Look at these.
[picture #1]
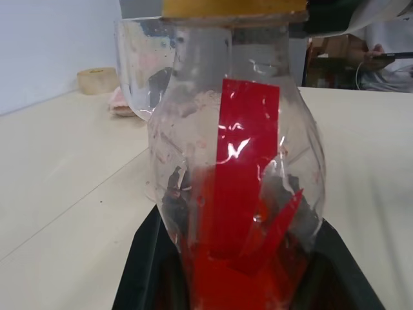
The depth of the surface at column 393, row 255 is eight inches.
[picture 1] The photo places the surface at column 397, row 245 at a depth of nine inches.
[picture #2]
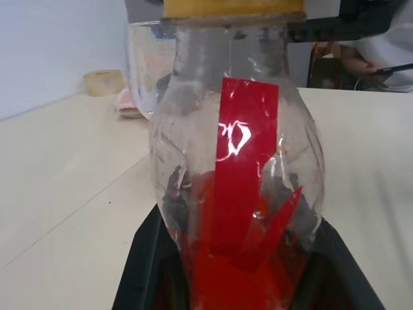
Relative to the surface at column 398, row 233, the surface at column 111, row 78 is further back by eighteen inches.
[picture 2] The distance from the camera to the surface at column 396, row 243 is nine inches.
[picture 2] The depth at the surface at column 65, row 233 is ten inches.
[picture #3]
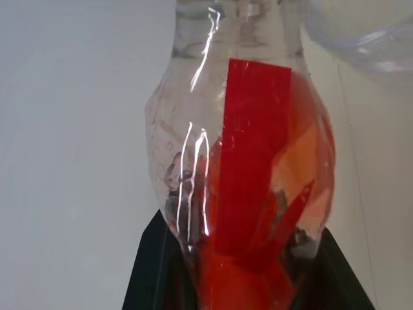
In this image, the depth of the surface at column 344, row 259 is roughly three inches.
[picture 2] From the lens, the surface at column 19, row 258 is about nine inches away.
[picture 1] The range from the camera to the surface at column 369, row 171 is twelve inches.
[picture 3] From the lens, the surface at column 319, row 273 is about three inches away.
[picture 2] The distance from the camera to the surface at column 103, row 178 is thirteen inches.
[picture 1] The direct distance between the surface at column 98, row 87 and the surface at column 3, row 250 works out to twenty-one inches.
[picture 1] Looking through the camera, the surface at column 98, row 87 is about twenty-seven inches away.
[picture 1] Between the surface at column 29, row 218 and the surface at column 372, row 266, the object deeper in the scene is the surface at column 29, row 218.
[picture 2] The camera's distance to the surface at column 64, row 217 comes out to eleven inches.
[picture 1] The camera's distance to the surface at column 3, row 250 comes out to nine inches.
